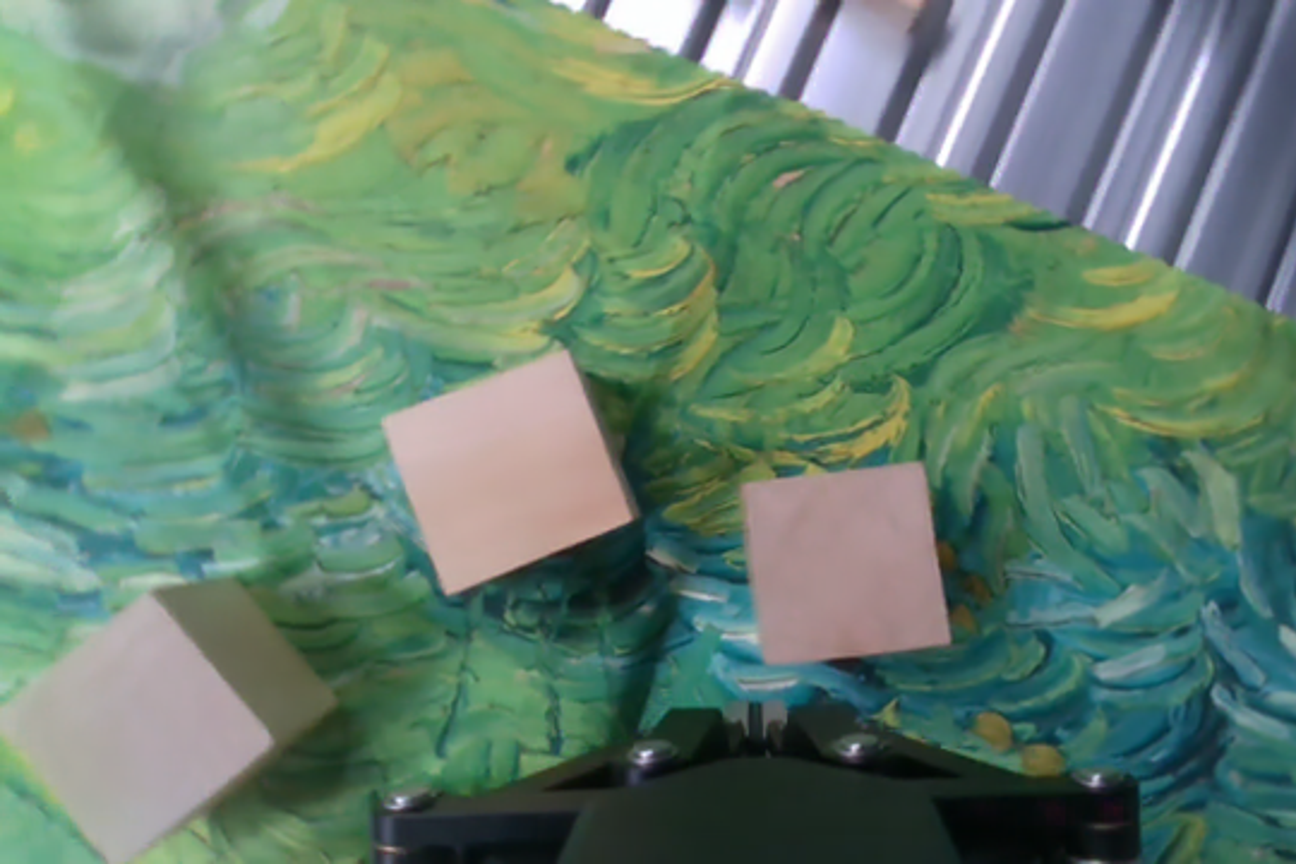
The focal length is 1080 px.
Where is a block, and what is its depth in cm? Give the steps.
Position in the image: (174, 704)
Edges: (101, 631), (228, 790)
Apparent size = √((228 − 101)² + (790 − 631)²) = 203 px
Actual size ≈ 6.0 cm
Depth = focal length × actual size ÷ apparent size = 1080 × 6.0 ÷ 203 = 31.9 cm
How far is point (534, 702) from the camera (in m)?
0.375
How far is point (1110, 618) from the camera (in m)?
0.403
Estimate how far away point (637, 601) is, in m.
0.383
